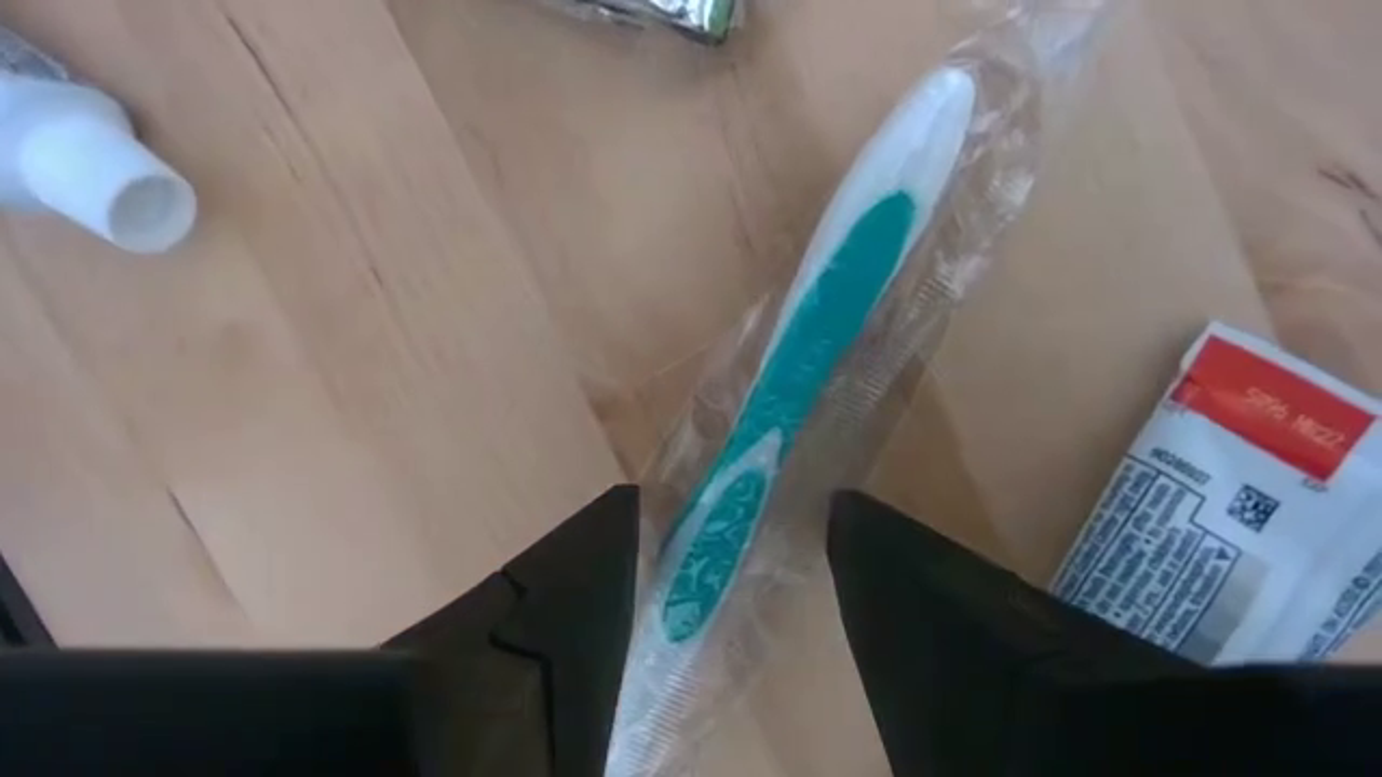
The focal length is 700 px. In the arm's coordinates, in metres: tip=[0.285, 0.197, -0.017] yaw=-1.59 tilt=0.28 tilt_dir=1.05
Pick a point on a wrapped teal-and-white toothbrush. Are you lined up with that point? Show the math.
Wrapped teal-and-white toothbrush: at (810, 370)
Going straight down, the gripper lands at: (752, 510)
Gap right in the picture: about 0.010 m
Gap up in the picture: about 0.025 m
Picture right, in the arm's axes = (cos(yaw), sin(yaw)) = (cos(-1.59), sin(-1.59)) = (-0.019, -1.000)
Picture up, in the arm's axes = (-sin(yaw), cos(yaw)) = (1.000, -0.019)
Move = gap right * picture right + gap up * picture up = 0.010 * (-0.019, -1.000) + 0.025 * (1.000, -0.019) = (0.025, -0.010) m
Target = tip + move = (0.285, 0.197) + (0.025, -0.010) = (0.310, 0.187) m
Distance to move = sqrt(0.025^2 + (-0.010)^2) = 0.027 m
Lined up (within 0.02 m)? 0.027 >= 0.02, so no
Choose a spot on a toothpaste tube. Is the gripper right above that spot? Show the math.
Toothpaste tube: at (1240, 497)
Going straight down, the gripper lands at: (752, 510)
Gap right in the picture: about 0.060 m
Gap up in the picture: about 0.012 m
Picture right, in the arm's axes = (cos(yaw), sin(yaw)) = (cos(-1.59), sin(-1.59)) = (-0.019, -1.000)
Picture up, in the arm's axes = (-sin(yaw), cos(yaw)) = (1.000, -0.019)
Move = gap right * picture right + gap up * picture up = 0.060 * (-0.019, -1.000) + 0.012 * (1.000, -0.019) = (0.011, -0.060) m
Target = tip + move = (0.285, 0.197) + (0.011, -0.060) = (0.296, 0.137) m
Distance to move = sqrt(0.011^2 + (-0.060)^2) = 0.061 m
Lined up (within 0.02 m)? 0.061 >= 0.02, so no
